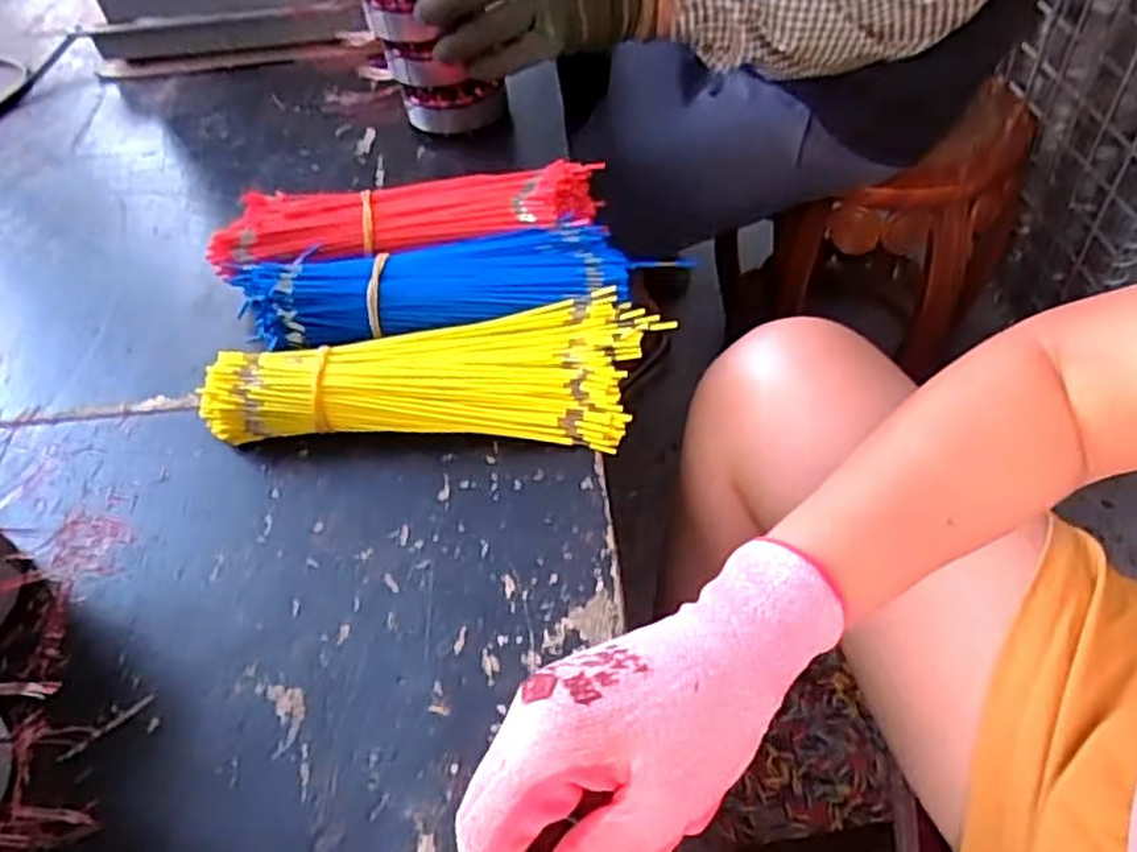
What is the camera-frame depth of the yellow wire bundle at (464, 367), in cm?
49.7
